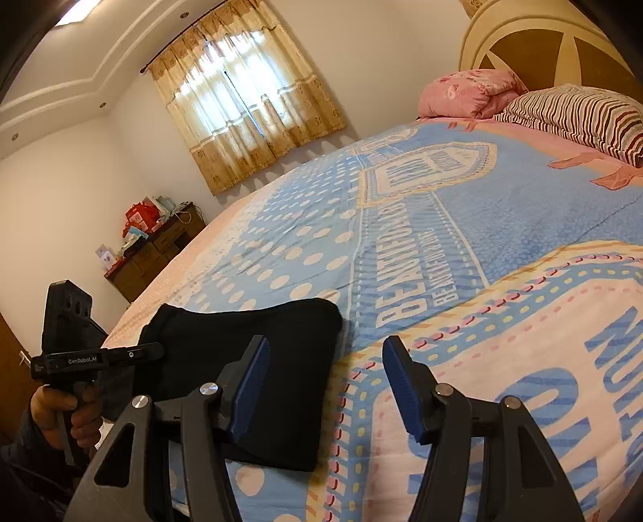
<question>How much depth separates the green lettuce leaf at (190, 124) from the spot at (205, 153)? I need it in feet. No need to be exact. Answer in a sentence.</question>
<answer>I can't find the green lettuce leaf in this picture.</answer>
<question>Calculate the distance from the spot at (234, 195) to the spot at (196, 259). I need it in feet. No need to be exact. Tell me briefly.</question>
<answer>Straight line: 6 feet.</answer>
<question>Give a pixel on a dresser, and its distance along the optical axis in feet.</question>
<answer>(149, 245), 6 feet</answer>
